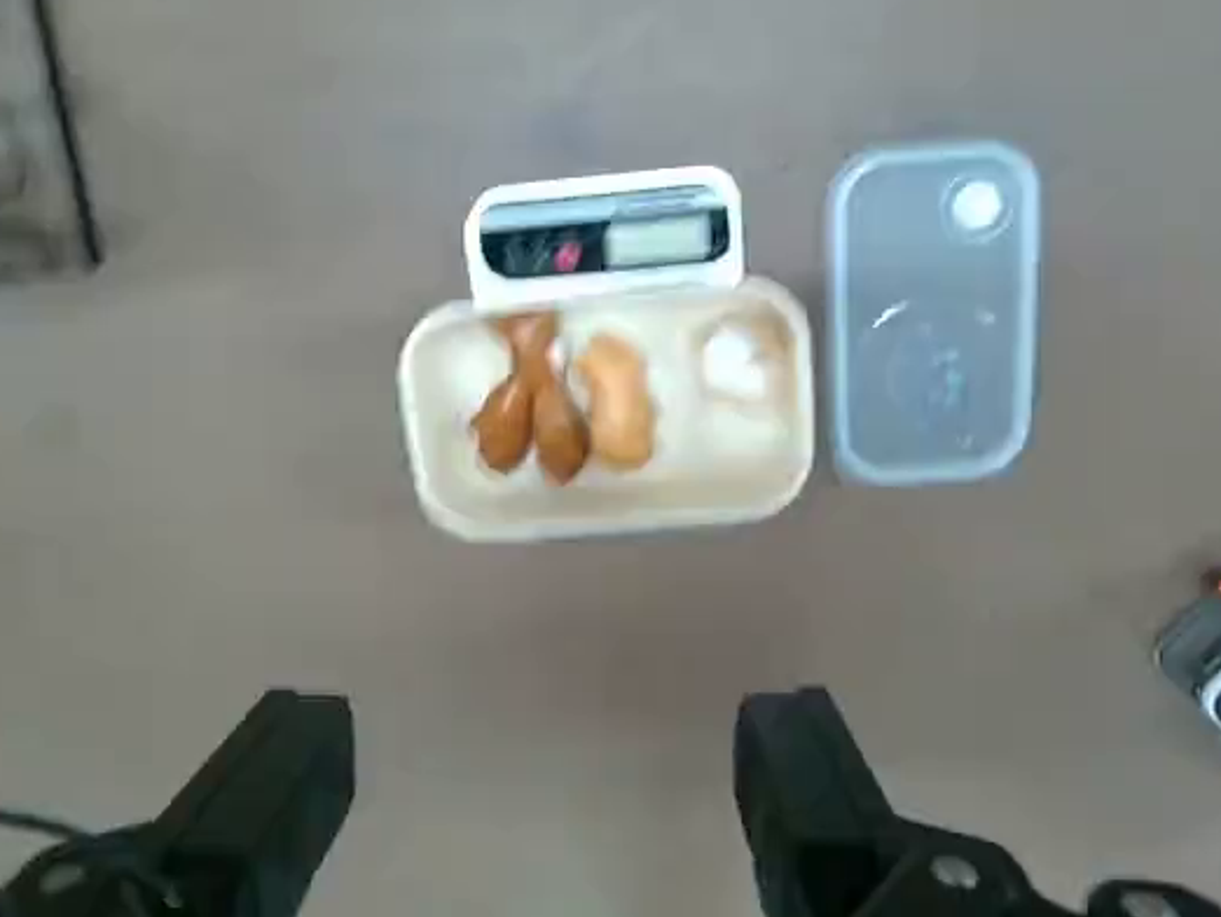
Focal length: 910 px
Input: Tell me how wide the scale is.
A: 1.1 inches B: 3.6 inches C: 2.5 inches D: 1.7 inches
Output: C
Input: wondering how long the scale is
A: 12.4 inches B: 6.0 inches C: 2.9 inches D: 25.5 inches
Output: B
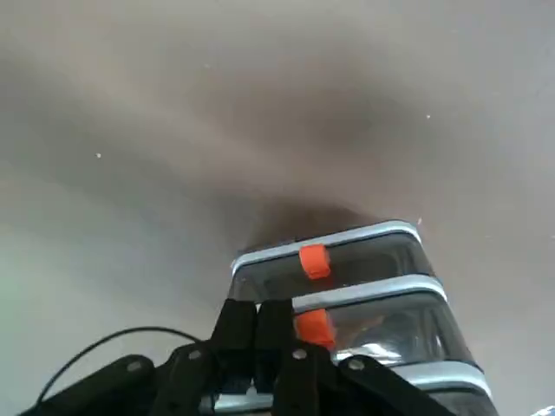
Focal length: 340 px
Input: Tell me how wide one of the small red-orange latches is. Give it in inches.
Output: 0.6 inches.
